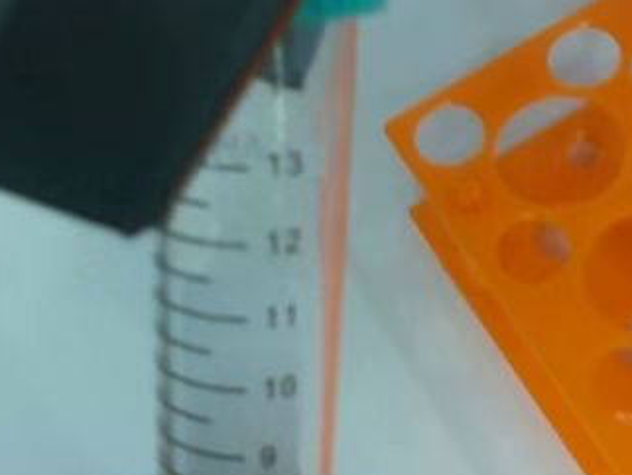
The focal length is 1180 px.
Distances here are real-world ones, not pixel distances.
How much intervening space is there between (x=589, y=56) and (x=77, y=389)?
0.514 ft

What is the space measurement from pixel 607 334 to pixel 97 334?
0.465 feet

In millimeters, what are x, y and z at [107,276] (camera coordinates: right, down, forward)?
(-58, 11, 327)

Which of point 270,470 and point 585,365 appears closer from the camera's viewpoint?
point 270,470

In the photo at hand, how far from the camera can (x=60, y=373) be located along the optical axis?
32.3 cm

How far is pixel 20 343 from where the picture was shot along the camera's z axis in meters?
0.328

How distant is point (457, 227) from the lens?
0.257 m

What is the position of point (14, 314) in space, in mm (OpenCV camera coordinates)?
(-86, 22, 331)

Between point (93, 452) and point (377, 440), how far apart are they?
7.7cm

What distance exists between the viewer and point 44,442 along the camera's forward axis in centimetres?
31.8

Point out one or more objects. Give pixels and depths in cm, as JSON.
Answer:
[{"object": "tube", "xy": [239, 387], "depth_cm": 10.4}]

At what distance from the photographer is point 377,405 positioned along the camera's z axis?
301 millimetres

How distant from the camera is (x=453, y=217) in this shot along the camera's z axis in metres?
0.258

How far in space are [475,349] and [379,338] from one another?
2.4 centimetres

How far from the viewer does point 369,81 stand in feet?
1.069

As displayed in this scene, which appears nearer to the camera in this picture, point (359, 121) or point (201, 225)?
point (201, 225)

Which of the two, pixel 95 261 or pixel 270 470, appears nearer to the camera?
pixel 270 470

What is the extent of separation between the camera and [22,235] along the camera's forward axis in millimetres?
337
